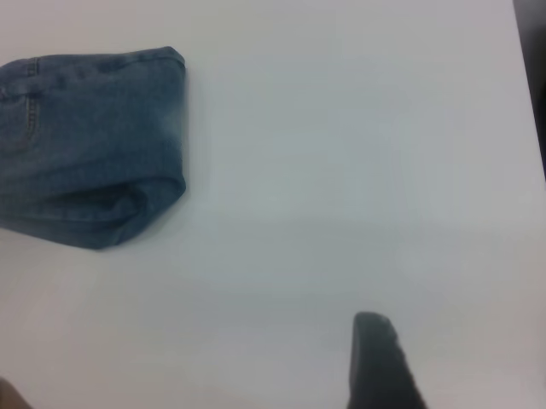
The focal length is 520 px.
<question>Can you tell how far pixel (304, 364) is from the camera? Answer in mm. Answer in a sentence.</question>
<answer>Relative to the camera, pixel (304, 364) sits at a depth of 395 mm.</answer>
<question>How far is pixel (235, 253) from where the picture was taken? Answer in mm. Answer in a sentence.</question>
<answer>Along the camera's viewing axis, pixel (235, 253) is 445 mm out.</answer>
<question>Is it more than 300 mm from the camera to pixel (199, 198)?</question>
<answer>yes</answer>
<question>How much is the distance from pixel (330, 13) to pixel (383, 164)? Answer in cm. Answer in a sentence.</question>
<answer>From pixel (330, 13) to pixel (383, 164) it is 19.8 cm.</answer>
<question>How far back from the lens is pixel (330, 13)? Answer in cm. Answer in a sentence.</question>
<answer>Looking through the camera, pixel (330, 13) is about 56.6 cm away.</answer>
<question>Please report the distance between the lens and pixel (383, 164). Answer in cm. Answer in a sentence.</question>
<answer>The distance between the lens and pixel (383, 164) is 47.5 cm.</answer>
